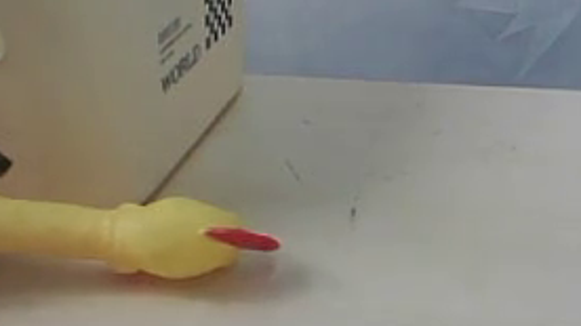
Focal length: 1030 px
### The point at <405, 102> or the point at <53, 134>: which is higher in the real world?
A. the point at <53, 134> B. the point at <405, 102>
A

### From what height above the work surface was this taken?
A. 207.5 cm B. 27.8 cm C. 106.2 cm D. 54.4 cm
B

